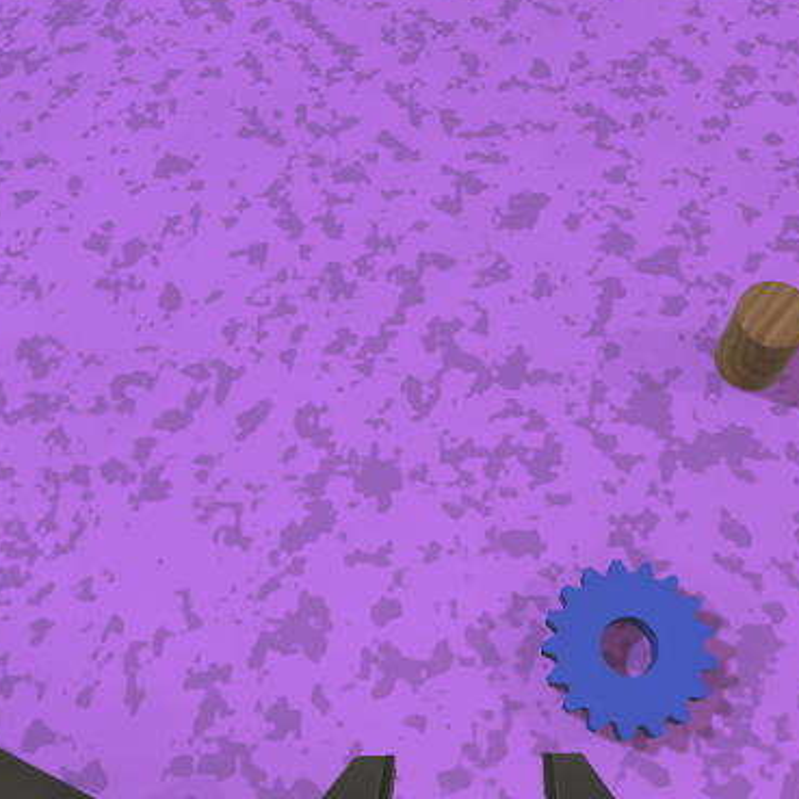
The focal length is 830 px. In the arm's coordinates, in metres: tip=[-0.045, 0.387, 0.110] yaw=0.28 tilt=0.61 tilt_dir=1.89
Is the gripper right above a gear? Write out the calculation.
Gear: at (661, 633)
Where the gripper would land, going straight down: (481, 759)
Gap right in the picture: about 0.042 m
Gap up in the picture: about 0.025 m
Picture right, in the arm's axes = (cos(yaw), sin(yaw)) = (cos(0.28), sin(0.28)) = (0.961, 0.276)
Picture up, in the arm's axes = (-sin(yaw), cos(yaw)) = (-0.276, 0.961)
Move = gap right * picture right + gap up * picture up = 0.042 * (0.961, 0.276) + 0.025 * (-0.276, 0.961) = (0.033, 0.036) m
Target = tip + move = (-0.045, 0.387) + (0.033, 0.036) = (-0.012, 0.423) m
Distance to move = sqrt(0.033^2 + 0.036^2) = 0.049 m
Lined up (within 0.02 m)? 0.049 >= 0.02, so no
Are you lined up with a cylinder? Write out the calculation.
Cylinder: at (763, 334)
Where the gripper would land, going straight down: (481, 759)
Gap right in the picture: about 0.070 m
Gap up in the picture: about 0.093 m
Picture right, in the arm's axes = (cos(yaw), sin(yaw)) = (cos(0.28), sin(0.28)) = (0.961, 0.276)
Picture up, in the arm's axes = (-sin(yaw), cos(yaw)) = (-0.276, 0.961)
Move = gap right * picture right + gap up * picture up = 0.070 * (0.961, 0.276) + 0.093 * (-0.276, 0.961) = (0.042, 0.109) m
Target = tip + move = (-0.045, 0.387) + (0.042, 0.109) = (-0.003, 0.496) m
Distance to move = sqrt(0.042^2 + 0.109^2) = 0.117 m
Lined up (within 0.02 m)? 0.117 >= 0.02, so no
